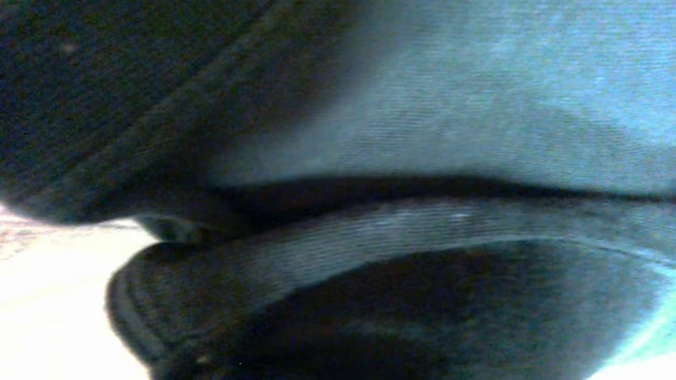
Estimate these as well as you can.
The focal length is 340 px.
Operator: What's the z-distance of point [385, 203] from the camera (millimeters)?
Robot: That's 71 mm.
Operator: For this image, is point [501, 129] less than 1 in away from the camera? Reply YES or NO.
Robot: NO.
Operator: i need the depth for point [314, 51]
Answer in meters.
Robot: That's 0.055 m.
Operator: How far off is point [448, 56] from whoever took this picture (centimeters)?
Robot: I'd say 5.8 cm.
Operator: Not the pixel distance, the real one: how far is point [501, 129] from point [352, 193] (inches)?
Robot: roughly 1.3 in
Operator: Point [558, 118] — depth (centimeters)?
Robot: About 6.8 cm from the camera.
